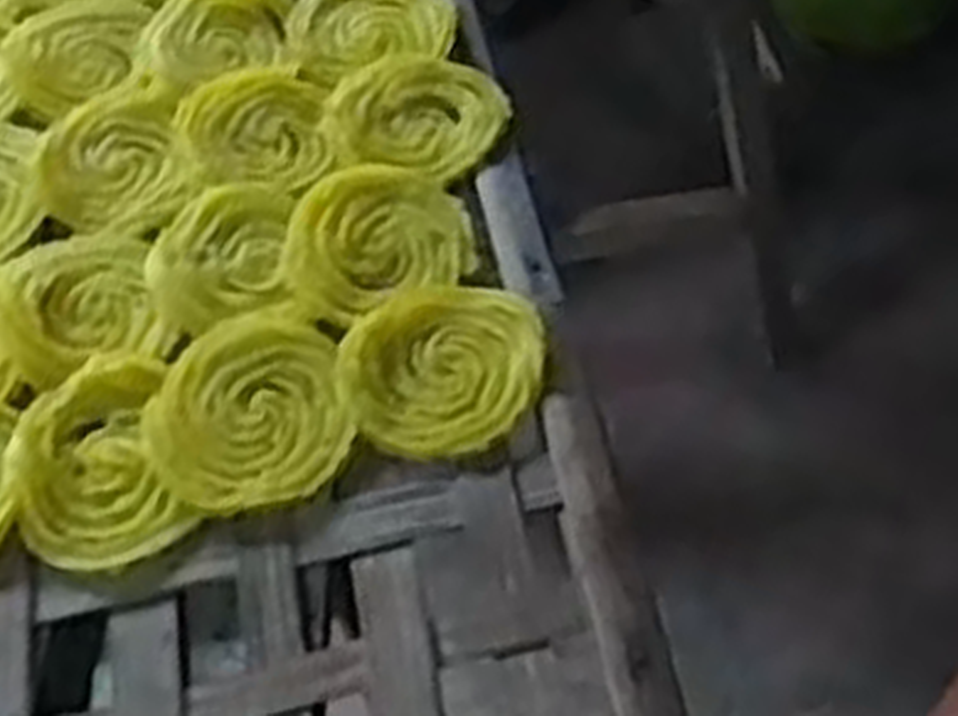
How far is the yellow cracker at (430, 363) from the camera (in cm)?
61.2
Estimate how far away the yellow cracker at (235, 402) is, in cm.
59.4
